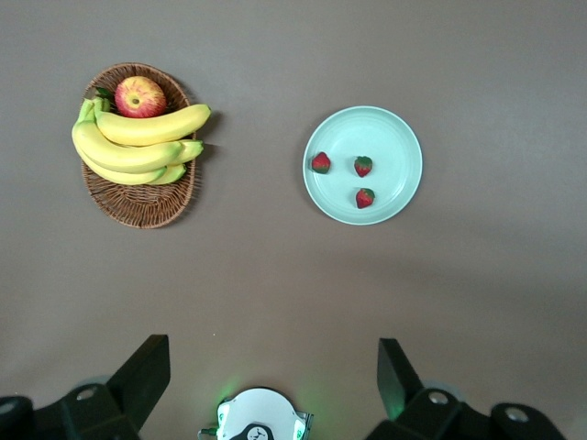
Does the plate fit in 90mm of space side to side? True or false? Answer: False
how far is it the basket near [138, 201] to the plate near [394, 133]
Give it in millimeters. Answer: 475mm
